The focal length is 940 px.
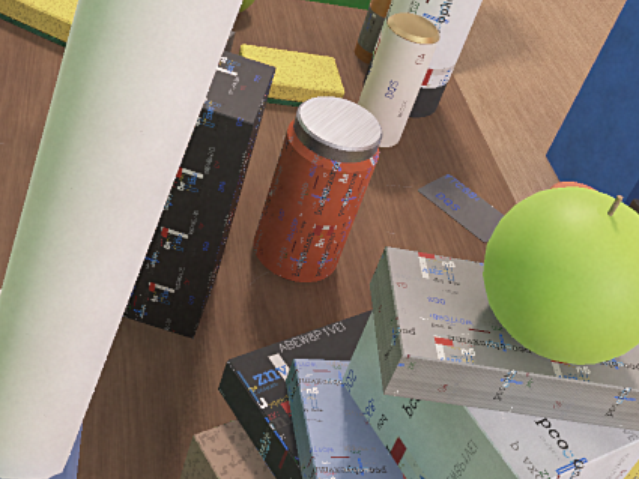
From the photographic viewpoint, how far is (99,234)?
30.7cm

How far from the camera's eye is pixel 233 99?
1.924ft

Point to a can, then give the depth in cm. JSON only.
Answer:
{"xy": [399, 72], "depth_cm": 88.9}

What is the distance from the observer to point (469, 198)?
0.93 metres

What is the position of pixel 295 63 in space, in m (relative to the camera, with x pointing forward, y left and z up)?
(0.981, 0.026, 0.187)

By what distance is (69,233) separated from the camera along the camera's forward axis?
306mm

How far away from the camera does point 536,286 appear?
40.7cm

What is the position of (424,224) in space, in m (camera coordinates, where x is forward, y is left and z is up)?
(0.881, -0.098, 0.015)

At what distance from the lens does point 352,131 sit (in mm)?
702

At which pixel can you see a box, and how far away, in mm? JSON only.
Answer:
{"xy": [493, 368], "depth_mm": 436}

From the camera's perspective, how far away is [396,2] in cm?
95.6

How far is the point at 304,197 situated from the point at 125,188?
16.66 inches

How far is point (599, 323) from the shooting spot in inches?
15.88

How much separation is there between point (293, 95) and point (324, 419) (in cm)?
50.5
